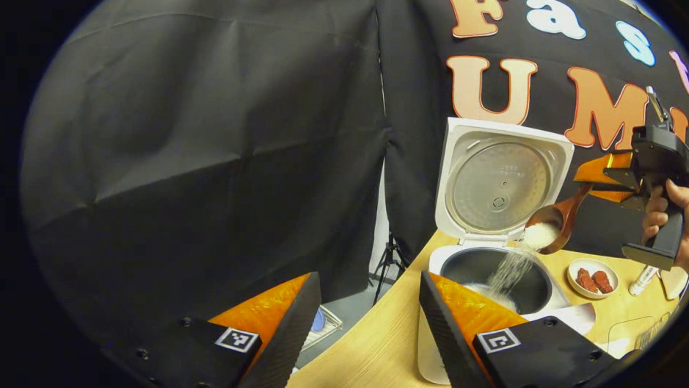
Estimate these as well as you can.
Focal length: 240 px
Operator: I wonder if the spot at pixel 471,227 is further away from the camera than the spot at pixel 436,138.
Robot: No.
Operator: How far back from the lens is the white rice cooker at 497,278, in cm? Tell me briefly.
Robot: 37.5 cm.
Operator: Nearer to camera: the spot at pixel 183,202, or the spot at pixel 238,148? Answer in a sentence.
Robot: The spot at pixel 183,202 sits closer.
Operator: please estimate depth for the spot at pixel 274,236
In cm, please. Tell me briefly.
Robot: Roughly 60.8 cm.
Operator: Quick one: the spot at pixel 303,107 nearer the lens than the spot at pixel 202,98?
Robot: No.
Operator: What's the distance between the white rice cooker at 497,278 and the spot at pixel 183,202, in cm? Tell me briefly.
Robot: 64.9 cm
